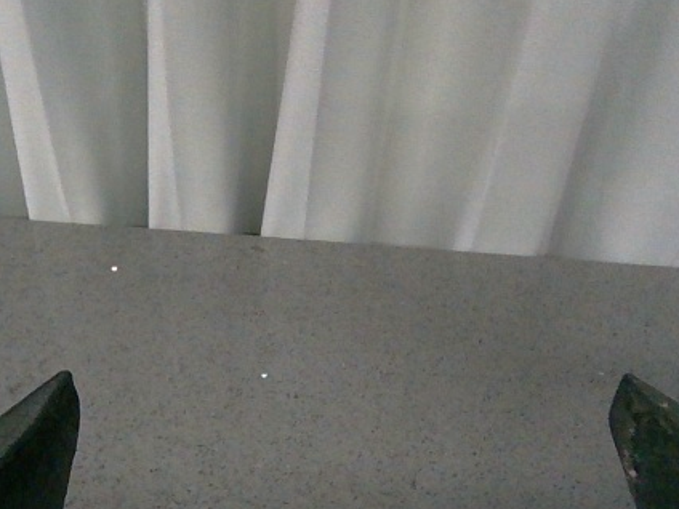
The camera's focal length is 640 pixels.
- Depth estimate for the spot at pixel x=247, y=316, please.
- About 55.1 cm
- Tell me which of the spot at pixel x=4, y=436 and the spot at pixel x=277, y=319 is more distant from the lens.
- The spot at pixel x=277, y=319
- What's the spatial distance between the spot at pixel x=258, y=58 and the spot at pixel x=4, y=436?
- About 55.2 cm
